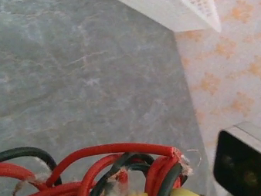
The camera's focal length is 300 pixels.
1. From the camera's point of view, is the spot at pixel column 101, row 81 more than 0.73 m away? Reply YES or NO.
NO
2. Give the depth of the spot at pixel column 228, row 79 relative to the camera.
~0.709 m
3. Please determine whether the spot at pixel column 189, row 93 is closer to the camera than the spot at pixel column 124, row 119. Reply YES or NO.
NO
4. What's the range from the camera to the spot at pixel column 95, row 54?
~0.413 m
